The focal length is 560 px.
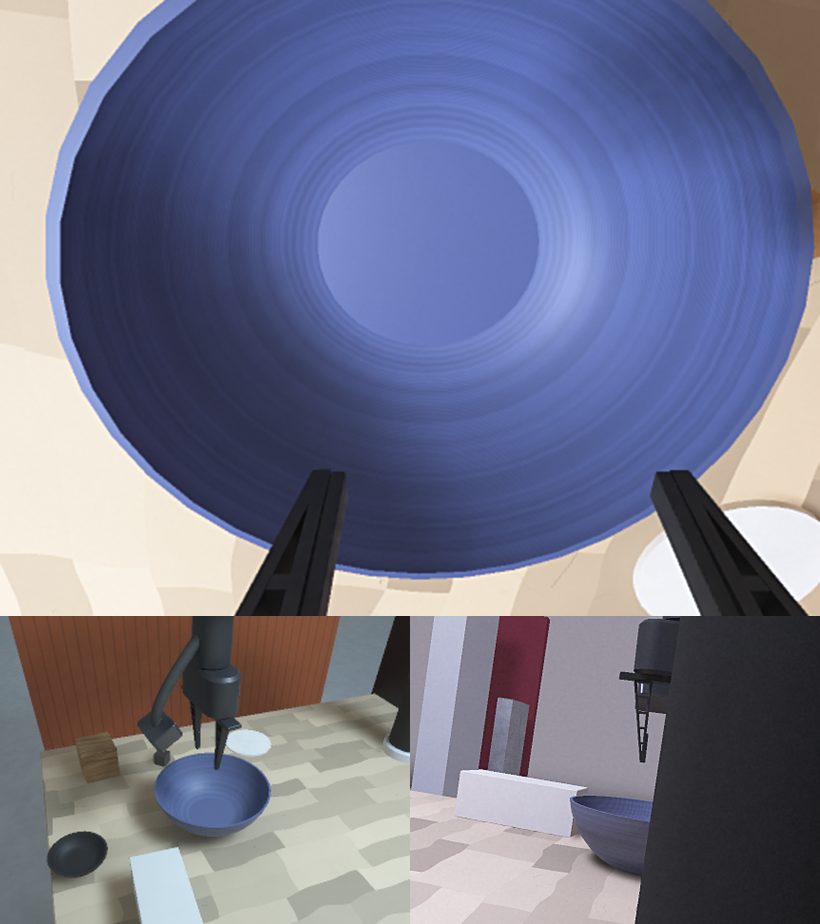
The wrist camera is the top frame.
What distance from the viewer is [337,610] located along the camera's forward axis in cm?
29.7

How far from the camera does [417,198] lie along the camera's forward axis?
7.15 inches

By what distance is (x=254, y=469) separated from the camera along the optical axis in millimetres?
185

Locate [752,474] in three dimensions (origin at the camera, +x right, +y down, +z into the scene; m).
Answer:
(0.154, 0.075, 0.248)

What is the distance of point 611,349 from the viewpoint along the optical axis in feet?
0.617

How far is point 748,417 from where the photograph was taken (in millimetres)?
151

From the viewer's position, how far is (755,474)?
248 millimetres

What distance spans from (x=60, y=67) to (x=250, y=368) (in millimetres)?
104

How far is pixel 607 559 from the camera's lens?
0.277 m

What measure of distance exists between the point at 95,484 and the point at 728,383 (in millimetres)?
252

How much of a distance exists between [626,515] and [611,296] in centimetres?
6.9

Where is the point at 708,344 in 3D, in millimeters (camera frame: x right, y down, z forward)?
(87, 11, 161)

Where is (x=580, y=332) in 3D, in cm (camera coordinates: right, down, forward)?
(5.9, 0.8, 19.4)

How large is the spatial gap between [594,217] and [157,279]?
0.432ft

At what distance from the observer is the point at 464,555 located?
0.612 ft

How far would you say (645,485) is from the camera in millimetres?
172

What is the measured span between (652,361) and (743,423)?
1.29 inches
